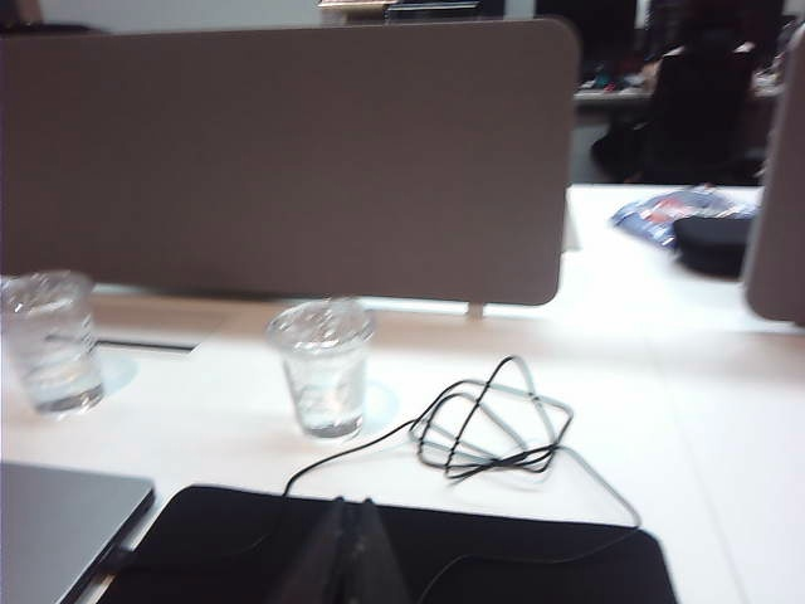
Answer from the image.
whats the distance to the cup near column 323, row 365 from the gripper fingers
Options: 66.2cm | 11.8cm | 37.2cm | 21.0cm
37.2cm
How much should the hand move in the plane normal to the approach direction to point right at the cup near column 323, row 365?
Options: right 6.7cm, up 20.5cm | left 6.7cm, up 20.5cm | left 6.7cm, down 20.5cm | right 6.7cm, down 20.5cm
left 6.7cm, down 20.5cm
